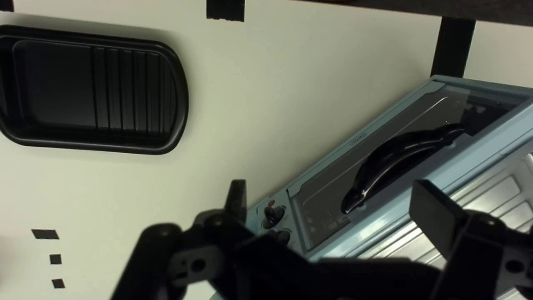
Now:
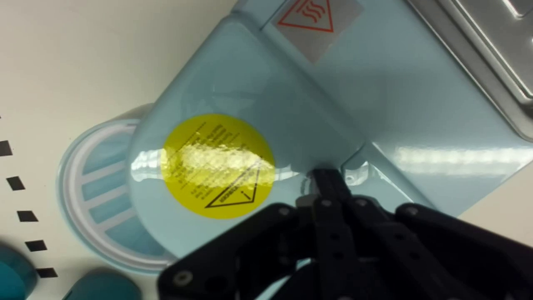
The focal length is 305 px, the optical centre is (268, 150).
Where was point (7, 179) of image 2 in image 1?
[52, 280]
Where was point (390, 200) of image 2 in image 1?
out of view
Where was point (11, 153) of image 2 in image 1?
[60, 263]
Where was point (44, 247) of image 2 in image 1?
out of view
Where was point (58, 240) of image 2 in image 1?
out of view
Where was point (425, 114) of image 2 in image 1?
out of view
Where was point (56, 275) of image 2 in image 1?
out of view
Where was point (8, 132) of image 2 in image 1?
[63, 249]
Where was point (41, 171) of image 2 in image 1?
[81, 277]
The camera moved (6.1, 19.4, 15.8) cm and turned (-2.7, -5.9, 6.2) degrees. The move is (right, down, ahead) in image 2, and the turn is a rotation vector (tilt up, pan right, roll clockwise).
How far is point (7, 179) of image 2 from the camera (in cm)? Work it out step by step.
Match in image 1: (52, 280)
Lens distortion: small
Corrected for the turn = (52, 280) rotated by (2.7, 5.9, -6.2) degrees = (113, 275)
Shift in x = 113 - 7 = 106 px
Pixels from centre = 113 - 268 = -155 px
Depth = (focal length * move right - pixels from centre * move ahead) / shift = (305 * 6.1 - (-155) * 15.8) / 106 = (1860.5 - (-2449)) / 106 = 4309.5 / 106 = 40.7 cm
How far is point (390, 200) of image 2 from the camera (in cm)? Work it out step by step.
Match in image 1: out of view, so can't triangulate
Depth by eye: about 18.0 cm
